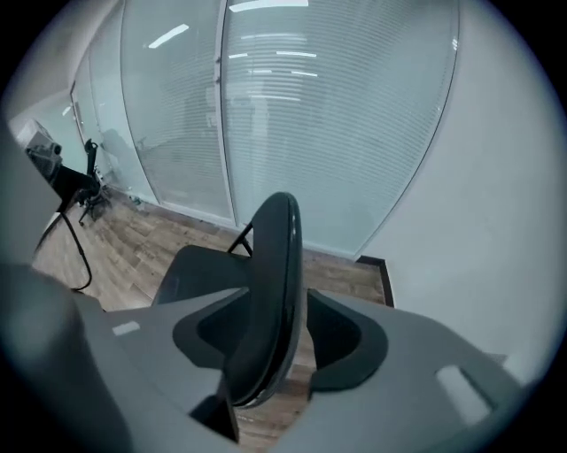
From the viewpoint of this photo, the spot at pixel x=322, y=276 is 102.4 centimeters away.
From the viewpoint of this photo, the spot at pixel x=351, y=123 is 52.1 centimeters away.
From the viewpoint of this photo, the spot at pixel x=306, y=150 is 66.9 centimeters away.
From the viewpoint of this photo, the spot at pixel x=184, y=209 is 125.5 centimeters away.
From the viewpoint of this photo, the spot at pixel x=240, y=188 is 93.8 centimeters away.
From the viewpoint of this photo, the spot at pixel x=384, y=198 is 72.8 centimeters away.
